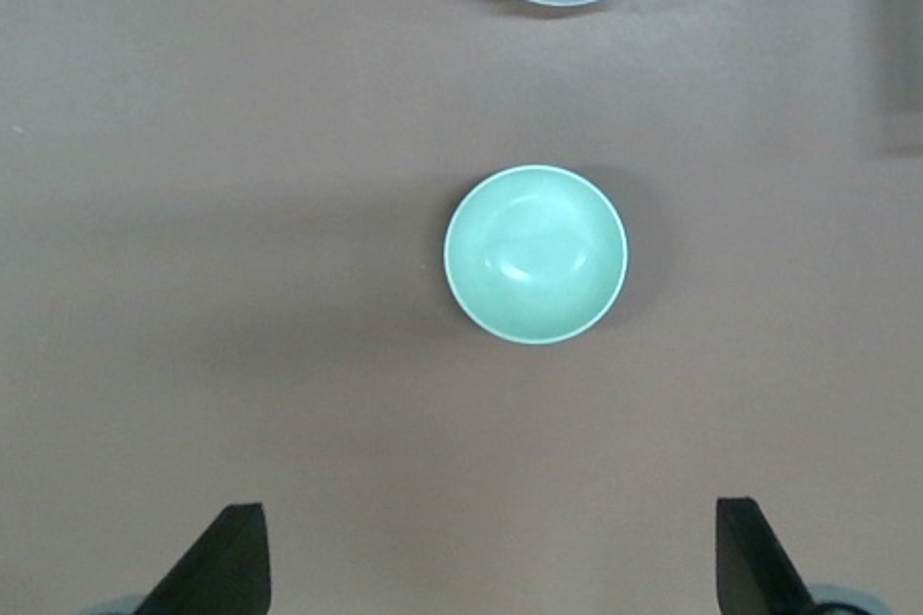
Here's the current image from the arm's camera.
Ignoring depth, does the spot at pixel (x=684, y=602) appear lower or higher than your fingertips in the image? lower
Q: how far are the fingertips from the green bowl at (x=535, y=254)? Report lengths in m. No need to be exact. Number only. 0.44
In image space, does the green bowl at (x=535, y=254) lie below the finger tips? no
